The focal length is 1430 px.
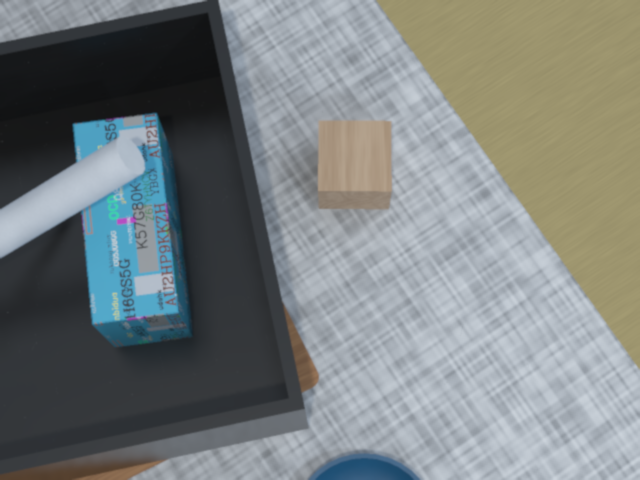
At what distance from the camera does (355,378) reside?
95.0 centimetres

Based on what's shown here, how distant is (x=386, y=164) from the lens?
36.71 inches

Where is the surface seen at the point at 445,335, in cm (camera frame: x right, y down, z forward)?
(8.4, 6.4, 95.5)

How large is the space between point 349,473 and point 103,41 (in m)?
0.318

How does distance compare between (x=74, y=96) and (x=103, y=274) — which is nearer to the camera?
(x=103, y=274)

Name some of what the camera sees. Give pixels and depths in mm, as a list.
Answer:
- box [135, 241]: 873 mm

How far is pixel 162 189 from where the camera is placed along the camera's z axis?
2.887ft

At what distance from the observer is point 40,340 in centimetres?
95.4

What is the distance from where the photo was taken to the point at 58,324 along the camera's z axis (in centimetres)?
95.6

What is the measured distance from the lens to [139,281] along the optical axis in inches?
34.14

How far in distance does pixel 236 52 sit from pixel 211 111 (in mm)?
48

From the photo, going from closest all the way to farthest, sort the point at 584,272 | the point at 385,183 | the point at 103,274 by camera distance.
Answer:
the point at 103,274 < the point at 385,183 < the point at 584,272

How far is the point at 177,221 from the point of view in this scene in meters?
0.947

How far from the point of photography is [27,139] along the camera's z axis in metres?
0.986

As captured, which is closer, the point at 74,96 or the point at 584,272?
the point at 74,96

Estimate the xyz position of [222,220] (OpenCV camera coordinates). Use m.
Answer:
(-0.066, -0.013, 0.971)

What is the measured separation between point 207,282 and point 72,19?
0.705ft

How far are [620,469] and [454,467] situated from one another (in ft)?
0.357
